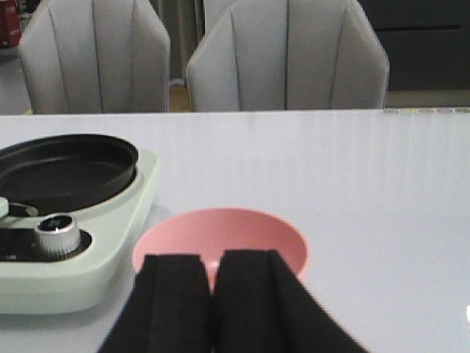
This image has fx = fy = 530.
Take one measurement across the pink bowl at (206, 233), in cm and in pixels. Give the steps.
Physical size ≈ 13.1 cm
Opposite edges: (134, 247), (306, 247)
Size in pixels = 306 − 134 = 172 px
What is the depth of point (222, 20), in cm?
133.4
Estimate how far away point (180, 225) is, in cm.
44.3
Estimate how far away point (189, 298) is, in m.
0.10
